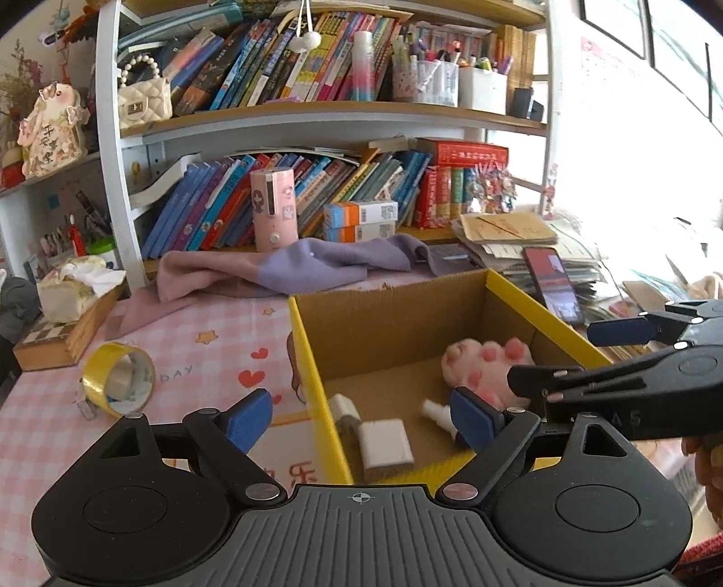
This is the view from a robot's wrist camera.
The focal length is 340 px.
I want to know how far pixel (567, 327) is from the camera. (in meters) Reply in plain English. Looks like 0.276 metres.
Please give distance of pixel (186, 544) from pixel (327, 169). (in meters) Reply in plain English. Around 0.695 metres.
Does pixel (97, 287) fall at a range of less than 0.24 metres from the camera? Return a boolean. False
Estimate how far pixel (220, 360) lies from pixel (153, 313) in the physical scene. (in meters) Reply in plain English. About 0.187 metres, straight-line.
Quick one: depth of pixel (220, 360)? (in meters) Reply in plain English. Looks like 0.418 metres.
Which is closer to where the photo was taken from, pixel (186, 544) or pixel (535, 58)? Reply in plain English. pixel (186, 544)
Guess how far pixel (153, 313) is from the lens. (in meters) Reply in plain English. I'd say 0.489 metres.
